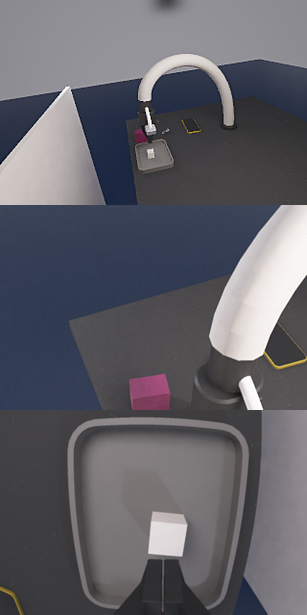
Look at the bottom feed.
Sideways, where's the block at column 167, row 534 compared to the fingertips?
4 mm right
Work out how the tool tip must move in its own frame to touch the phone.
272 mm left, 173 mm down and 64 mm forward
Figure out whether the tray lies left or right of the hand.
left
how much further forward from the fingertips to the block at column 167, row 534
51 mm
